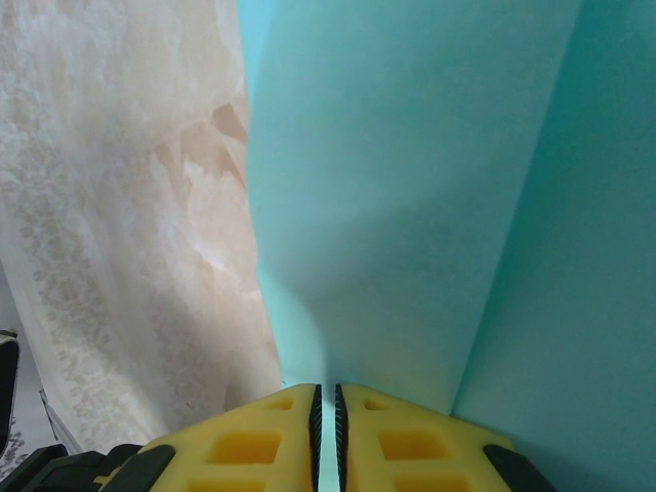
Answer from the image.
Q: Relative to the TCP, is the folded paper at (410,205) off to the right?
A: yes
